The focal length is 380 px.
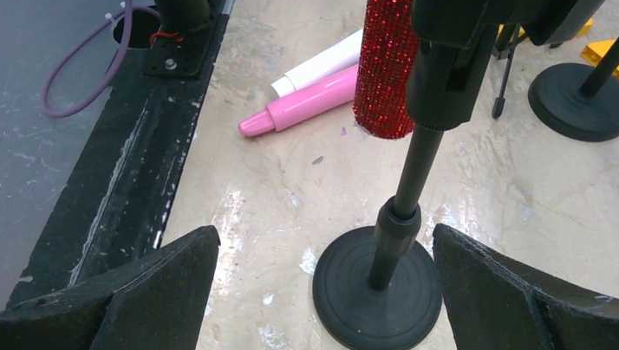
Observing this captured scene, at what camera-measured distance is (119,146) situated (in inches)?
16.29

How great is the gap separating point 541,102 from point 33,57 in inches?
24.56

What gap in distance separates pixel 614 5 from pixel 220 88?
55.5 cm

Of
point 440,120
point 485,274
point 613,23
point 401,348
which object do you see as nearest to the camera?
point 485,274

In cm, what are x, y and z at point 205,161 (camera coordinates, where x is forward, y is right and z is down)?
(40.5, -11.0, -1.4)

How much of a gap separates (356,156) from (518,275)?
1.027 feet

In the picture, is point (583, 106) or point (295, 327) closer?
point (295, 327)

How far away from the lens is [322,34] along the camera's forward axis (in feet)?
1.671

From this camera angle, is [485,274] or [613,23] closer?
[485,274]

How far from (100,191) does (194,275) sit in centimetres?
31.1

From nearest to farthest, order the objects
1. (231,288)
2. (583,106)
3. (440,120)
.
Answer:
(440,120)
(231,288)
(583,106)

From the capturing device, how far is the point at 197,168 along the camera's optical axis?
401 millimetres

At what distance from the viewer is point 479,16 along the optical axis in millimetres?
71

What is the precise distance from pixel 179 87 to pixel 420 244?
33.1 centimetres

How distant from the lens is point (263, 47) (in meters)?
0.500

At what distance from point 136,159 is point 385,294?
0.946ft

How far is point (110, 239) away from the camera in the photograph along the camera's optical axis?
35.7 cm

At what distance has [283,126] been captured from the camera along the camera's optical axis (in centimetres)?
40.6

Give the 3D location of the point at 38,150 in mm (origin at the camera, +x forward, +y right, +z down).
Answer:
(416, -291, -26)

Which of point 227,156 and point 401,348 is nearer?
point 401,348

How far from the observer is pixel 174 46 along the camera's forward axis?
1.609ft

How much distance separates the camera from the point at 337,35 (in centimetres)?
50.5

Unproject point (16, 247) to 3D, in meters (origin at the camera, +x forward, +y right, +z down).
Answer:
(0.354, -0.270, 0.067)
